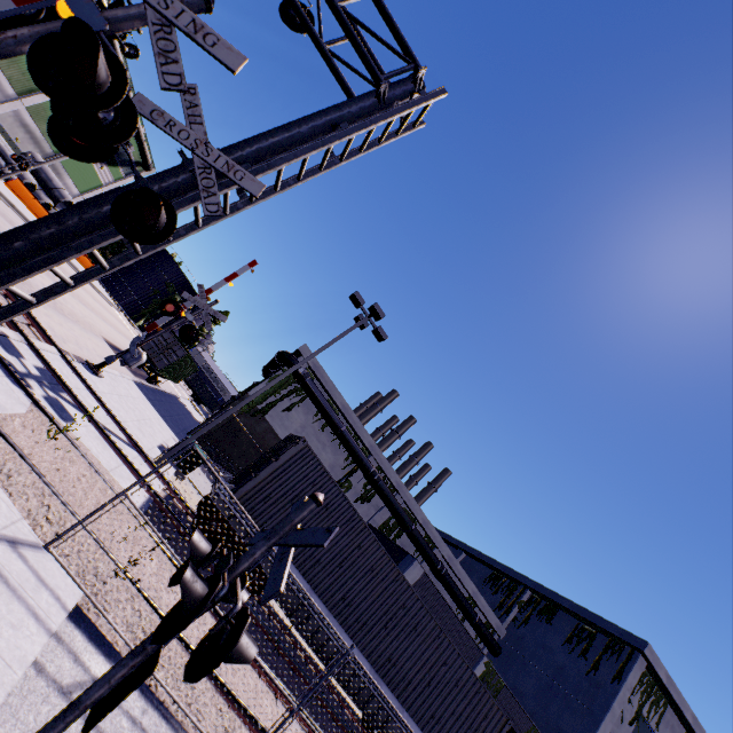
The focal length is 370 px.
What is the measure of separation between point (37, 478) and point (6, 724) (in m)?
3.20

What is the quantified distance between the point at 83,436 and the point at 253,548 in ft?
26.8

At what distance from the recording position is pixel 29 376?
7914mm

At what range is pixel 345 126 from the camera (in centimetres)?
594

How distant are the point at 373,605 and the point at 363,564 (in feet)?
4.29

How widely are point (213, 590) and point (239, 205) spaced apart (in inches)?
220

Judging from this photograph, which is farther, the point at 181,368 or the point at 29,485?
the point at 181,368

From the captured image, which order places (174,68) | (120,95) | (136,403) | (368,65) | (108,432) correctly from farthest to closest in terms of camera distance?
(136,403), (108,432), (368,65), (174,68), (120,95)

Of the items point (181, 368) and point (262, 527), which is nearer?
point (262, 527)

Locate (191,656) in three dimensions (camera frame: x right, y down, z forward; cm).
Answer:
(-100, 165, 209)

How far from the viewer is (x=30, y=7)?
3492 mm

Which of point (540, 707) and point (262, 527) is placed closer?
point (262, 527)

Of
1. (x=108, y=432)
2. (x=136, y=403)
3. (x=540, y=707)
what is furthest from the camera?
(x=540, y=707)

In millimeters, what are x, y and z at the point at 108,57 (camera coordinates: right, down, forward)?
(-2444, -2921, 3469)

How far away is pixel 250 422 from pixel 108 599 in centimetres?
2318

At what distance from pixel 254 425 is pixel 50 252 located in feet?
80.9

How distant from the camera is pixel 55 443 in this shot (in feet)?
22.2

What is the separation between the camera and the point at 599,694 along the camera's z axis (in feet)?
81.3

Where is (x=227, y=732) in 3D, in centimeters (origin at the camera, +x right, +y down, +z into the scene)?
(-210, 553, 554)

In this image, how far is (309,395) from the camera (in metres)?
28.1

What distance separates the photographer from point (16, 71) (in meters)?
31.2

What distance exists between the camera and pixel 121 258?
17.1 feet

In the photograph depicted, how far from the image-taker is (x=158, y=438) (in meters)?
15.9
